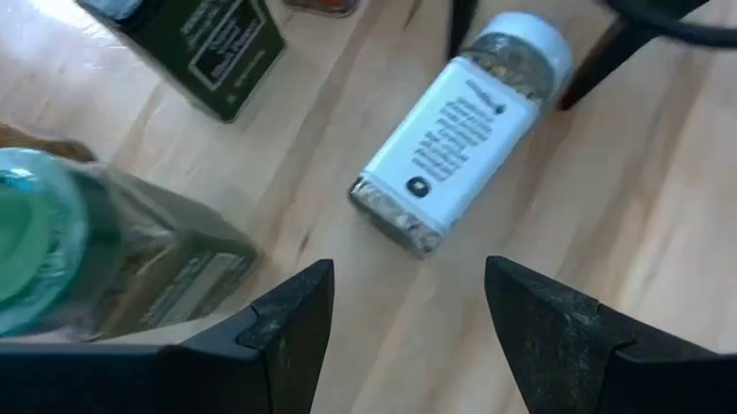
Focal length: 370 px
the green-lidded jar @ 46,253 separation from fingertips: 8.7 centimetres.
